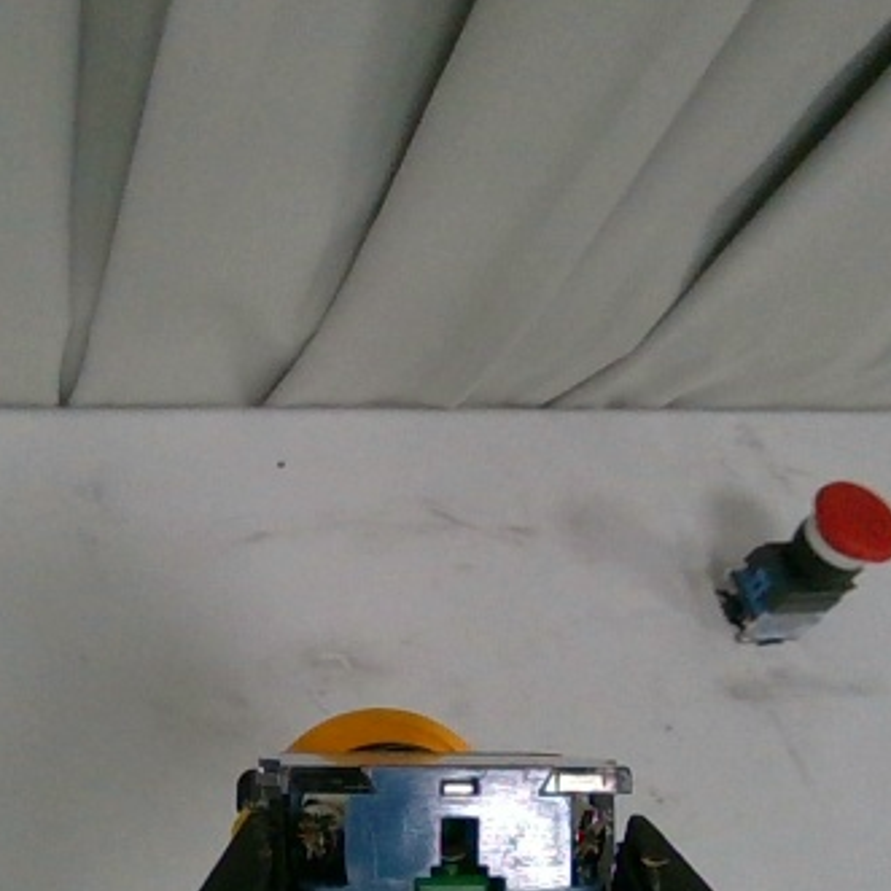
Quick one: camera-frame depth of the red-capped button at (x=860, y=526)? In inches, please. 16.5in
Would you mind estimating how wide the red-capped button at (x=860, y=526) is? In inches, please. 1.5in
